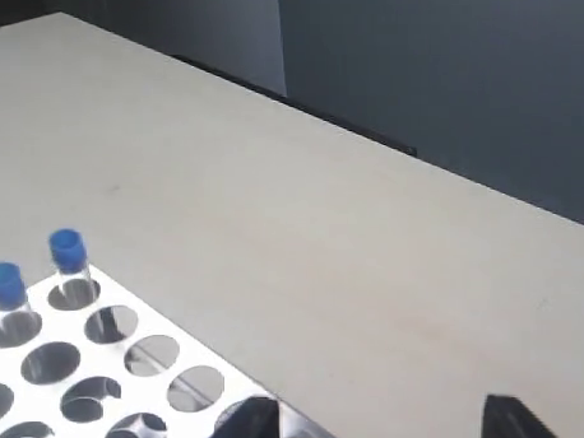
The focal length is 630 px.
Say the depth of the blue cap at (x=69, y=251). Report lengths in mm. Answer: 239mm.
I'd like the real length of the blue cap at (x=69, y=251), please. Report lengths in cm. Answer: around 1.8cm
